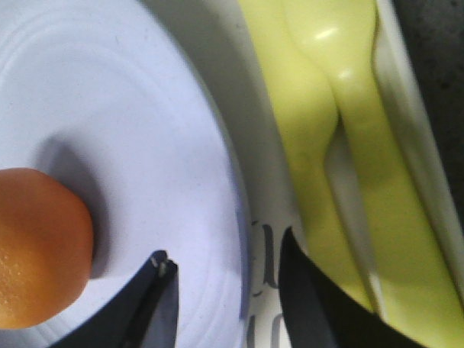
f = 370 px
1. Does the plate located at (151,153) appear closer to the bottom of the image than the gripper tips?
no
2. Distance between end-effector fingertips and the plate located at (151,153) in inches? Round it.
3 in
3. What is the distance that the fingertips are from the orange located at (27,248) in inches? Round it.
4 in
